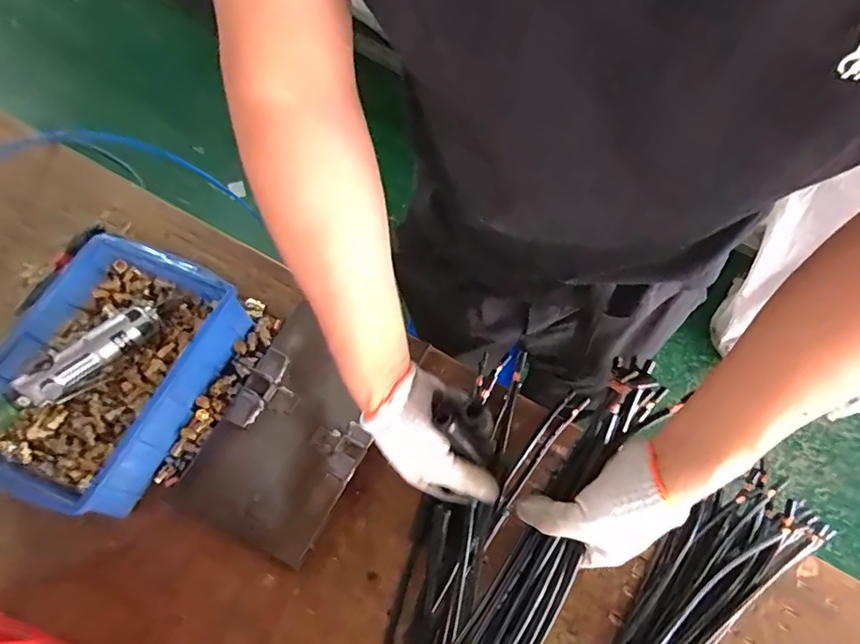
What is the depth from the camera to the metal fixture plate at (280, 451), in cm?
61.9
